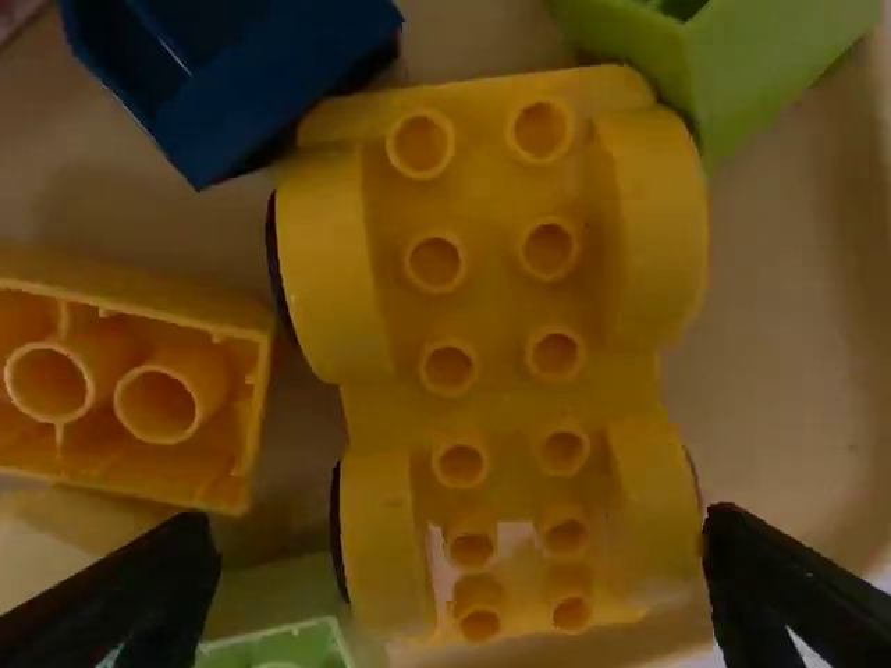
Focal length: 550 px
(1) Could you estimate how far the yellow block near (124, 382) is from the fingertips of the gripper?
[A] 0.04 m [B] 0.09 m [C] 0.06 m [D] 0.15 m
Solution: [C]
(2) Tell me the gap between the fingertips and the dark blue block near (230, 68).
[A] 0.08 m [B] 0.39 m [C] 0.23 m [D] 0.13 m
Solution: [A]
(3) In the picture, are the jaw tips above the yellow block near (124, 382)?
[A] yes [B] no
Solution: [B]
